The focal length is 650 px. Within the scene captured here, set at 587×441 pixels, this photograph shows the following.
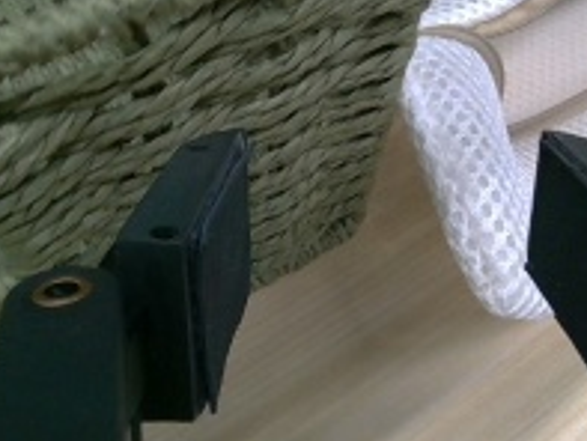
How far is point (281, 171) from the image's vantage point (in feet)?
0.488

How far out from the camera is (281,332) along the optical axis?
0.619 feet

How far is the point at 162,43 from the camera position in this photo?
96 millimetres

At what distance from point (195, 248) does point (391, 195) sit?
0.147 m

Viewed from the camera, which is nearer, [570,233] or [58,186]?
[570,233]

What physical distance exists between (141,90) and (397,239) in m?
0.117

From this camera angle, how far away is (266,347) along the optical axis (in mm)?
187

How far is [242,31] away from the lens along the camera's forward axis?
105 mm

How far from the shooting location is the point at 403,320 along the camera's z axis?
0.190 metres

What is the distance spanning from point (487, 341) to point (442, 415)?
2.6 cm

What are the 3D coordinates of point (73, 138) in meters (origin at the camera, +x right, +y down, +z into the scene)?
(-0.034, -0.013, 0.103)

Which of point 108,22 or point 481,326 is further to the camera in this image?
point 481,326

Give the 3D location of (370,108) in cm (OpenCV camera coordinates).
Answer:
(1.8, -2.6, 14.9)

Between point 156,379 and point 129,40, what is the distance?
0.160 ft

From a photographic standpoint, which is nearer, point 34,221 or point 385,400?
point 34,221

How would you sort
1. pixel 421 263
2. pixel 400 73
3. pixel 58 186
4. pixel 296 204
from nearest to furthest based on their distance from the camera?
pixel 58 186 < pixel 400 73 < pixel 296 204 < pixel 421 263

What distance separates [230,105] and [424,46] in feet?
0.208

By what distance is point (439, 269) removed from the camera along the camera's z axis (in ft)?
0.646

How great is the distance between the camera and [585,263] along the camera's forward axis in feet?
0.269

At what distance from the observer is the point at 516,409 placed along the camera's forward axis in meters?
0.176

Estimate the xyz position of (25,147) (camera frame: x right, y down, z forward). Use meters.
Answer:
(-0.040, -0.011, 0.099)

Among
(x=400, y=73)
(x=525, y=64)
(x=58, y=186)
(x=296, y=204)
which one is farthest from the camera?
(x=525, y=64)

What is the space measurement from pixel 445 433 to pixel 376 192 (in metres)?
0.076
